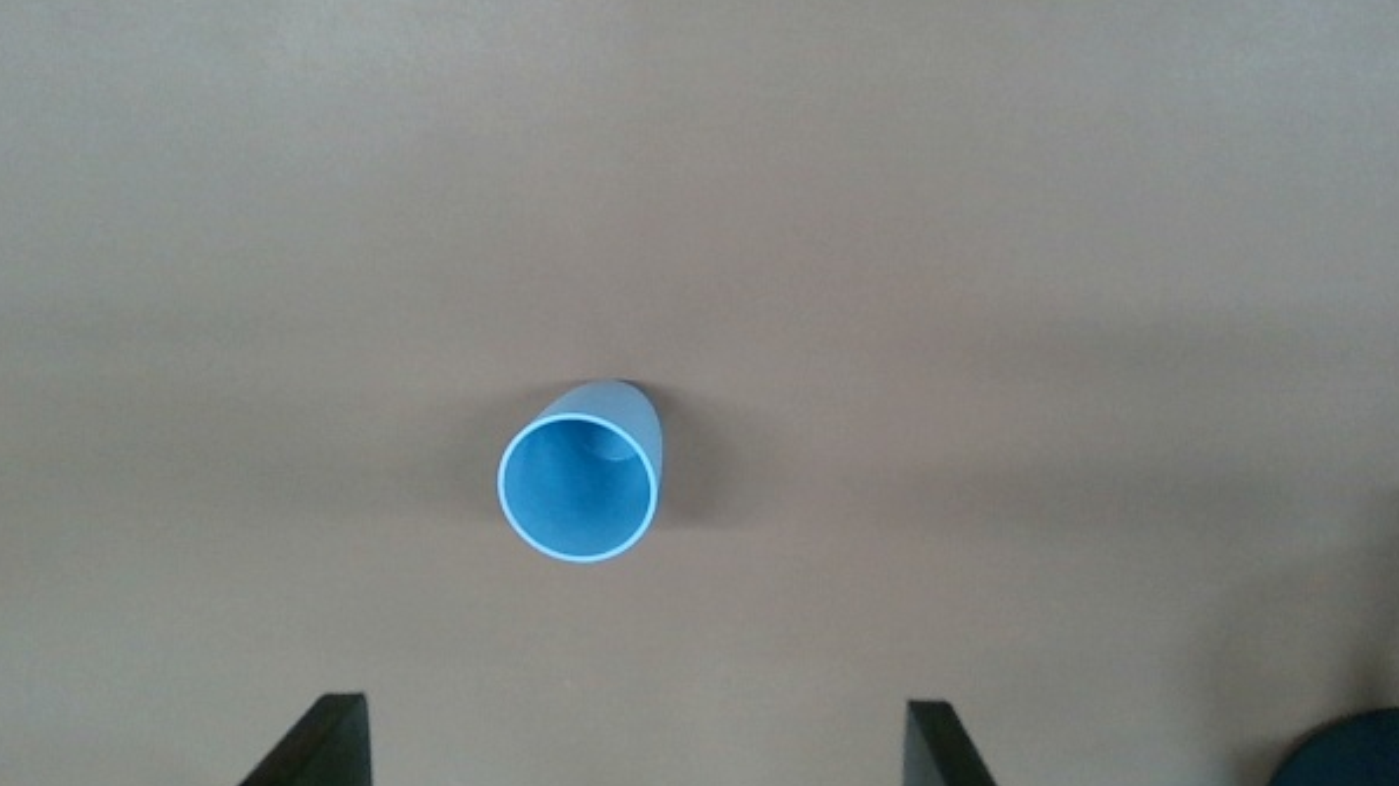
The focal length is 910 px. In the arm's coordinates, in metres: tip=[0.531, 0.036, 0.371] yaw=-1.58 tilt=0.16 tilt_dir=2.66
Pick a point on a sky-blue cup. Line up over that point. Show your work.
Sky-blue cup: at (583, 470)
Where the gripper would land: (727, 327)
Gap right in the image ≈ -0.083 m
Gap up in the image ≈ -0.080 m
Image right, in the arm's axes = (cos(yaw), sin(yaw)) = (cos(-1.58), sin(-1.58)) = (-0.009, -1.000)
Image up, in the arm's axes = (-sin(yaw), cos(yaw)) = (1.000, -0.009)
Move = gap right * image right + gap up * image up = -0.083 * (-0.009, -1.000) + (-0.080) * (1.000, -0.009) = (-0.079, 0.084) m
Goal = tip + move = (0.531, 0.036) + (-0.079, 0.084) = (0.452, 0.120) m
Distance to move = sqrt((-0.079)^2 + 0.084^2) = 0.115 m
Lined up already (within 0.02 m)? 0.115 >= 0.02, so no
